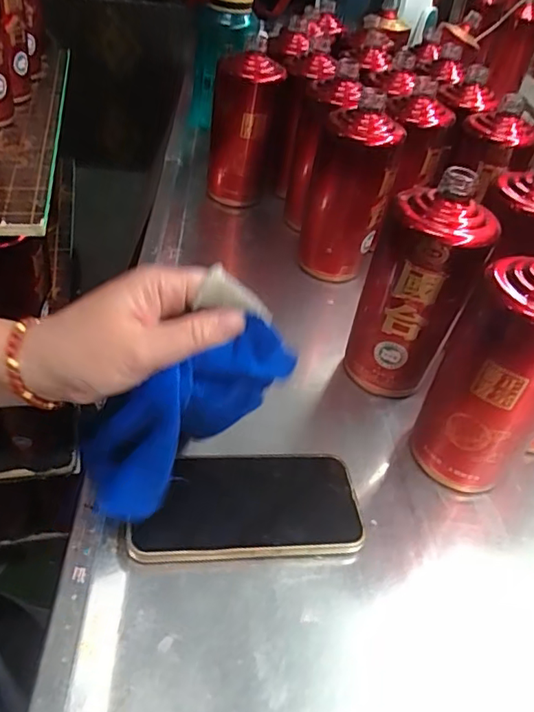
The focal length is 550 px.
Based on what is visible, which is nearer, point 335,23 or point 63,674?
point 63,674

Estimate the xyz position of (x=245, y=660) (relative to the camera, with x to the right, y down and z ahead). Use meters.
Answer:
(-0.013, 0.174, 0.321)

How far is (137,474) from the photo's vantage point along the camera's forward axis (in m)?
0.333

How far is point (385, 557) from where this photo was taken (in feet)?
1.252

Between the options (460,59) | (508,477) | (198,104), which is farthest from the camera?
(198,104)

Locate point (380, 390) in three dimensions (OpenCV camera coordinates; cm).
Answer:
(10.1, 3.0, 49.7)

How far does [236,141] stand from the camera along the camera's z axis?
0.645 m

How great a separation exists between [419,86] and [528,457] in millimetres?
395

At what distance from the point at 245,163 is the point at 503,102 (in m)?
0.289

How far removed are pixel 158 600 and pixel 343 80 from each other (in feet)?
1.755

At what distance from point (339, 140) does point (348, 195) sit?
6.5 centimetres

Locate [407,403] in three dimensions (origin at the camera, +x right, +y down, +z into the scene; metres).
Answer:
(0.126, 0.042, 0.501)

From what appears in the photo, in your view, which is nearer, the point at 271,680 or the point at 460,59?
the point at 271,680

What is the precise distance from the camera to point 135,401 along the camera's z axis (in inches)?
12.39

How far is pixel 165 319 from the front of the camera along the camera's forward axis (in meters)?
0.309

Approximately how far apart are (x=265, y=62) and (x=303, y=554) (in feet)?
1.709

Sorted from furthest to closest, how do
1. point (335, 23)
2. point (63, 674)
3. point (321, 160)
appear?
point (335, 23)
point (321, 160)
point (63, 674)

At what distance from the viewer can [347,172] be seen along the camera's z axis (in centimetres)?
56.6

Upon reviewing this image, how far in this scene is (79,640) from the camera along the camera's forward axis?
313 mm

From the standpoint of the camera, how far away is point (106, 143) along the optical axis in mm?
1986

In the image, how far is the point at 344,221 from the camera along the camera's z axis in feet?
1.958

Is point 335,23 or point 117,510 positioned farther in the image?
point 335,23

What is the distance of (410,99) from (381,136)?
110mm
